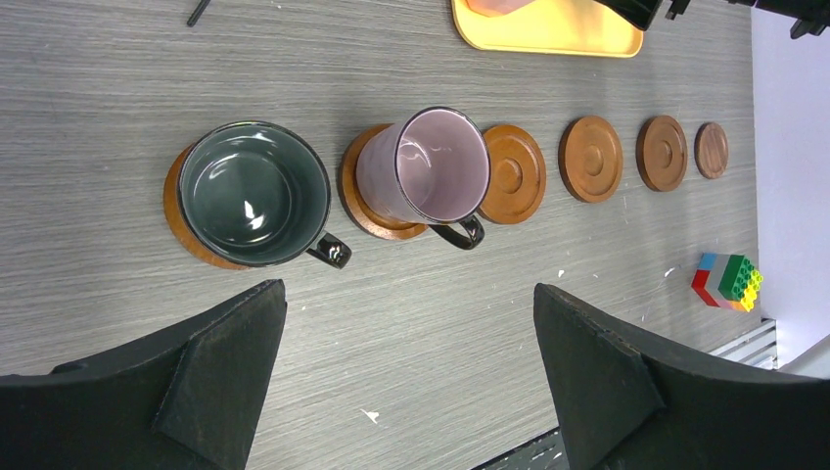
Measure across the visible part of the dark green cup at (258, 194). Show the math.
Real size ≈ 9.0 cm
Edges: (175, 194), (330, 194)
Size in pixels = 330 - 175 = 155 px
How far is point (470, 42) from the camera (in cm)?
43.9
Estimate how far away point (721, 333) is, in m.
0.715
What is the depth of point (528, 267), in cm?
49.5
